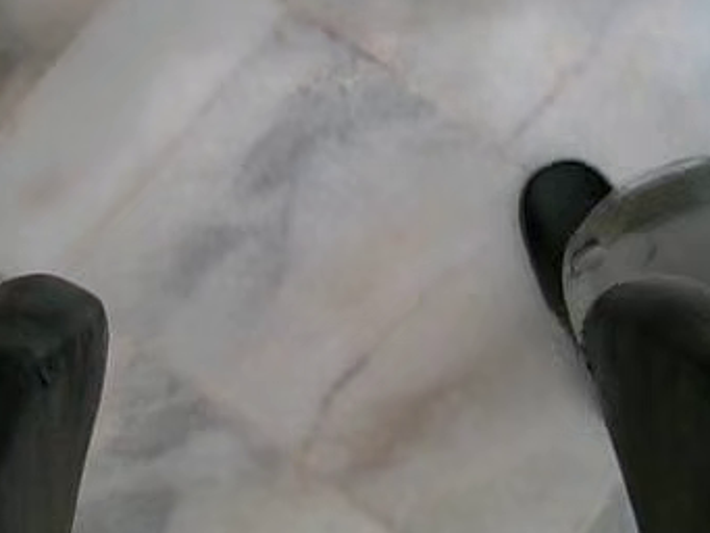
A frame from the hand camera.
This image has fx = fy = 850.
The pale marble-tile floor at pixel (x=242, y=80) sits 621 mm from the camera.
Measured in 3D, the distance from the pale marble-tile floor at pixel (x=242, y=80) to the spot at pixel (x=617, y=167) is 273 mm.
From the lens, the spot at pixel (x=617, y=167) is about 586 mm away.
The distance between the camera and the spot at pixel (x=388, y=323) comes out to 621 mm.
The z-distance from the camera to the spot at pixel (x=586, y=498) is 609 mm.
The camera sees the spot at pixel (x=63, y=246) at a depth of 656 mm.
